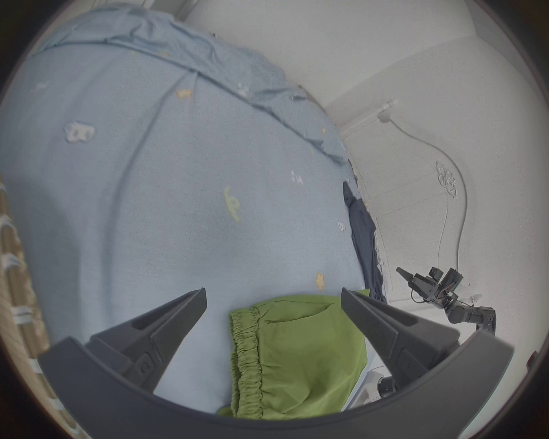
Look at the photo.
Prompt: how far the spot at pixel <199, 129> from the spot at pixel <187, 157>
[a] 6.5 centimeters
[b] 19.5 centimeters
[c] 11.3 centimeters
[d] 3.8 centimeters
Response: a

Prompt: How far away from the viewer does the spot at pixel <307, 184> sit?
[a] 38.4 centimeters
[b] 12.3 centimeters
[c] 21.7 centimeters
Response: a

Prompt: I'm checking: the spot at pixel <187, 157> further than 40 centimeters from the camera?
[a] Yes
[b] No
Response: b

